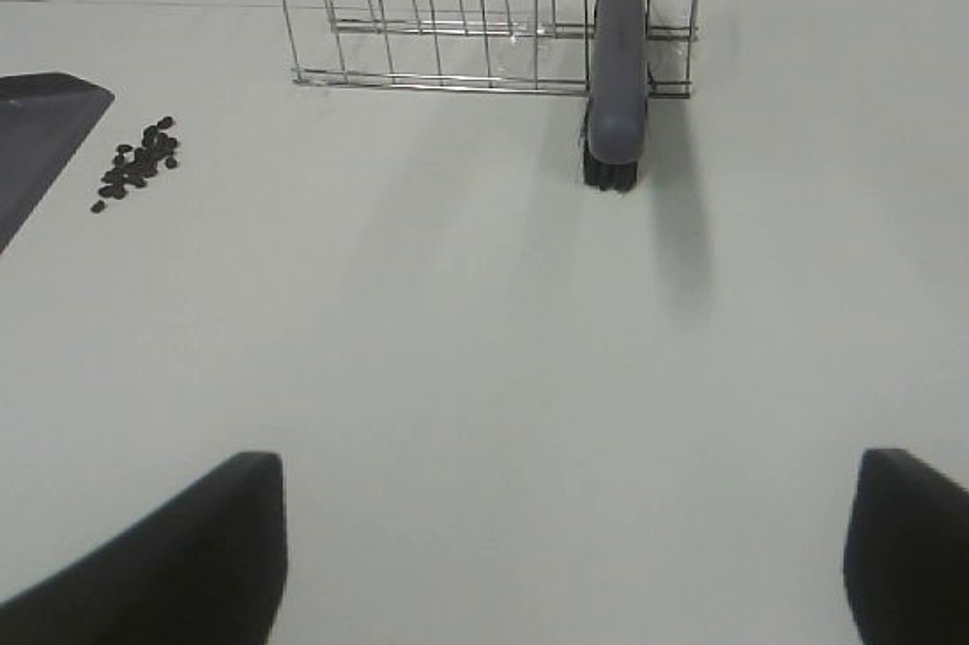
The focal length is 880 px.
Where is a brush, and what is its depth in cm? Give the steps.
Location: (618, 48)
Edges: (592, 55), (646, 60)
Size in the image = √((646 − 592)² + (60 − 55)²) = 54 px
Actual size ≈ 3.1 cm
Distance = focal length × actual size / size in the image = 880 × 3.1 / 54 = 50.5 cm
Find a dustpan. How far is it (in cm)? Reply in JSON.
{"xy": [36, 135], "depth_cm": 62.2}
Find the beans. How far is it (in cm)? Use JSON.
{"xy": [140, 161], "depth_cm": 59.7}
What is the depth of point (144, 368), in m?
0.470
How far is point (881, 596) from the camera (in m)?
0.111
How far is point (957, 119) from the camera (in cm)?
61.8
